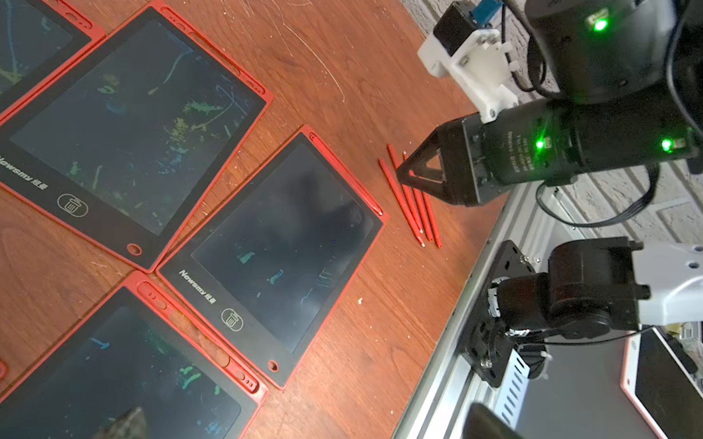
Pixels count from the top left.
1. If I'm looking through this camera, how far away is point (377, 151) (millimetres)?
420 mm.
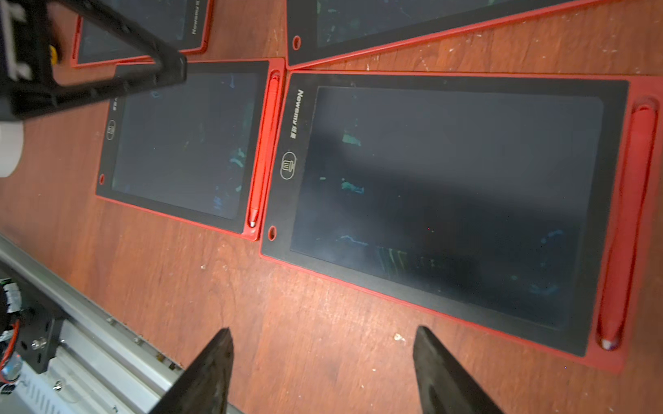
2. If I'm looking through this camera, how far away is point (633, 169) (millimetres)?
144 mm.
